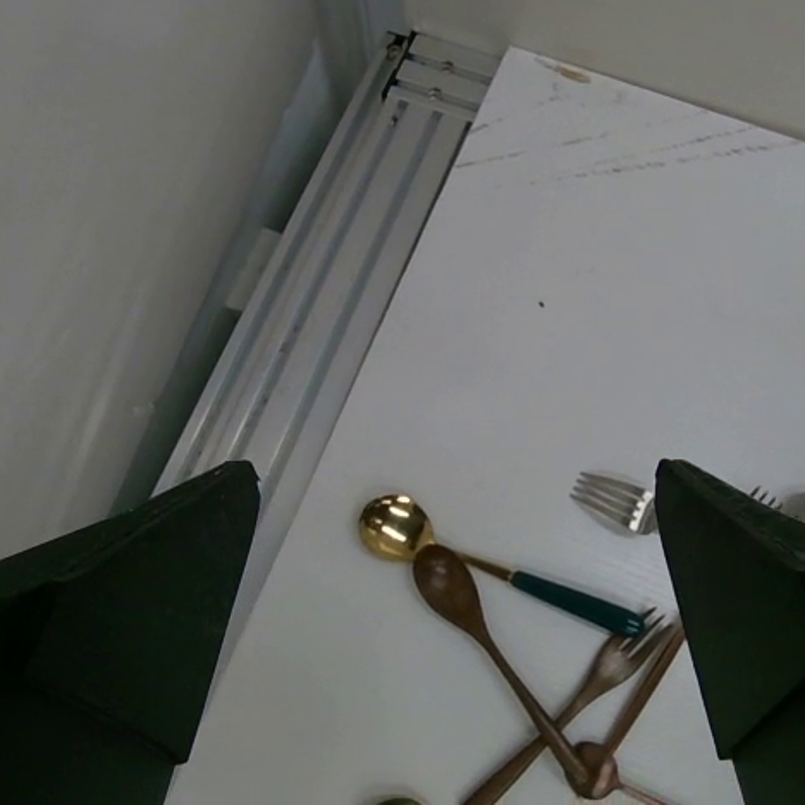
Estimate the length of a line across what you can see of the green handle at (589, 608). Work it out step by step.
Actual size ≈ 8.5 cm
Endpoints: (512, 577), (643, 630)
Apparent size = √((643 − 512)² + (630 − 577)²) = 141 px
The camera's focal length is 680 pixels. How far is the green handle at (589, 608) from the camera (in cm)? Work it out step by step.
Distance = focal length × actual size / apparent size = 680 × 8.5 / 141 = 41.0 cm
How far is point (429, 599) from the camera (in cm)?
40.2
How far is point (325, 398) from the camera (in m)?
0.456
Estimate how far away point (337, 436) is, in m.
0.440
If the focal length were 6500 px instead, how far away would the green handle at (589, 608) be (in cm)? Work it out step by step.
Distance = focal length × actual size / apparent size = 6500 × 8.5 / 141 = 391.8 cm
